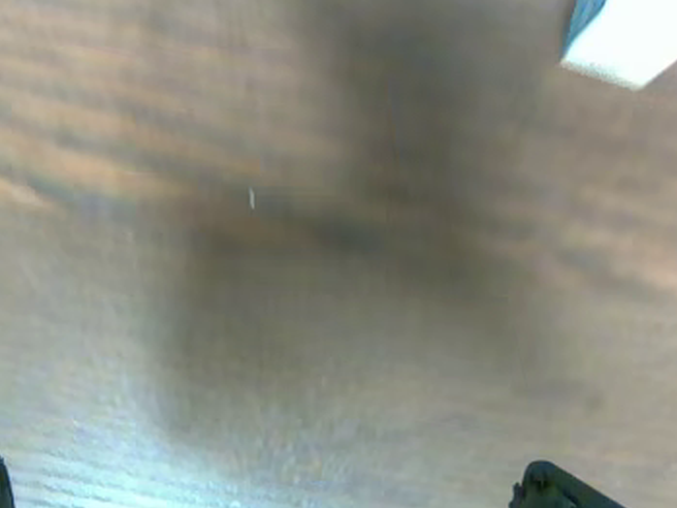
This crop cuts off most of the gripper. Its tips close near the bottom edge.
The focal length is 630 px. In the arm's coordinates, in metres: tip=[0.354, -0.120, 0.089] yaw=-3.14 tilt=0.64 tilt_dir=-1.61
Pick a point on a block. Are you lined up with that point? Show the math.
Block: at (644, 6)
Where the gripper would land if lowered vertically: (248, 442)
Error right in the image ≈ 0.118 m
Error up in the image ≈ 0.132 m
Image right, in the arm's axes = (cos(yaw), sin(yaw)) = (cos(-3.14), sin(-3.14)) = (-1.000, -0.002)
Image up, in the arm's axes = (-sin(yaw), cos(yaw)) = (0.002, -1.000)
Move = error right × image right + error up × image up = 0.118 × (-1.000, -0.002) + 0.132 × (0.002, -1.000) = (-0.118, -0.132) m
Goal = tip + move = (0.354, -0.120) + (-0.118, -0.132) = (0.236, -0.252) m
Length of the move = √((-0.118)² + (-0.132)²) = 0.177 m
Lined up (within 0.02 m)? 0.177 ≥ 0.02, so no
